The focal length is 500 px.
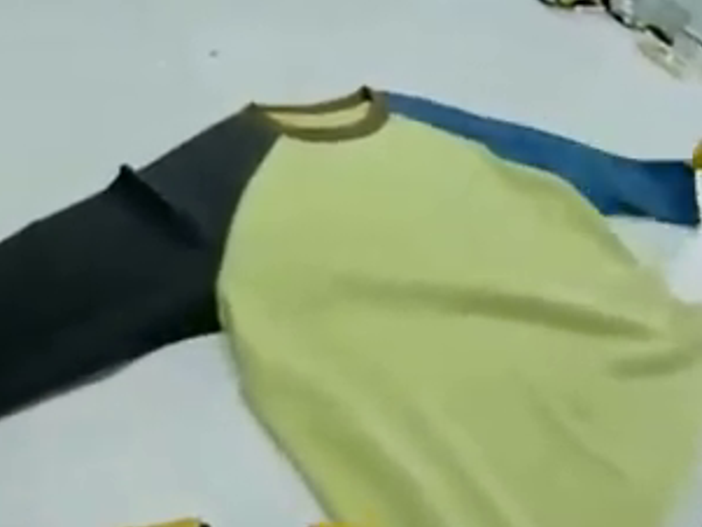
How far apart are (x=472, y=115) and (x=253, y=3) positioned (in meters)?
0.363

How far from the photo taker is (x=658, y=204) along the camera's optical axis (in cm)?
48.5

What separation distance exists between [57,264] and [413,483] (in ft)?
0.760

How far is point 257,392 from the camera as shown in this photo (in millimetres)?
236

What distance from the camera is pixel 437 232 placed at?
0.344 meters

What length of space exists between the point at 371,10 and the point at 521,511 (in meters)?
0.695

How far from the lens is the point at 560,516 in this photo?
22.6 cm

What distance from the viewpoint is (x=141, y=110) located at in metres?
0.385

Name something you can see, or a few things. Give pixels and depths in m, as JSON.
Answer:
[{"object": "white table", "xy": [36, 75], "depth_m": 0.407}, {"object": "yellow-bodied raglan shirt", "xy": [453, 320], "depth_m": 0.300}]

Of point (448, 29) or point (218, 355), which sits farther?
point (448, 29)

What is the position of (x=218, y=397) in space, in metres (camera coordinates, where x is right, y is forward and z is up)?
(-0.064, 0.231, -0.066)

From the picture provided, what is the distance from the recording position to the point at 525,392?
276 millimetres

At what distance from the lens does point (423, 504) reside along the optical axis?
0.216 meters

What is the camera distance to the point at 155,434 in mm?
209

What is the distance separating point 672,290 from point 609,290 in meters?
0.098

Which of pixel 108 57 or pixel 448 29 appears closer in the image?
pixel 108 57

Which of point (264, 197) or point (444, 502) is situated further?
point (264, 197)

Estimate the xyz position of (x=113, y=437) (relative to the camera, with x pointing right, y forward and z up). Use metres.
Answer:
(-0.110, 0.202, -0.081)
